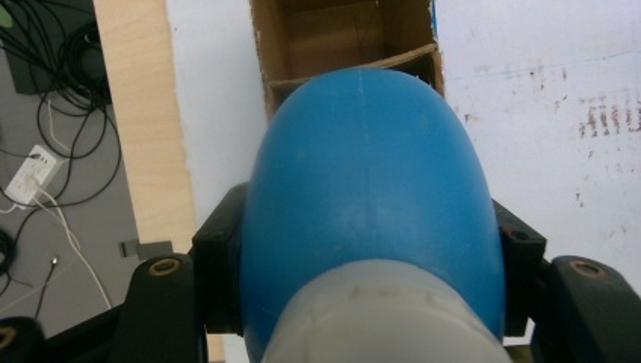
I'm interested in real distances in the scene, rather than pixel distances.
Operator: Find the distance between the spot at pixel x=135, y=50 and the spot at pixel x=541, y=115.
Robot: 45.1 cm
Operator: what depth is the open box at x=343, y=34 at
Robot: 33.4 cm
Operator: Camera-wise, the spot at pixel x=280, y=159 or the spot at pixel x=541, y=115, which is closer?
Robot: the spot at pixel x=280, y=159
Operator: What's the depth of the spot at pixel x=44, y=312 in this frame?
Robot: 115.8 cm
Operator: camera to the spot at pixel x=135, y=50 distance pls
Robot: 37.4 cm
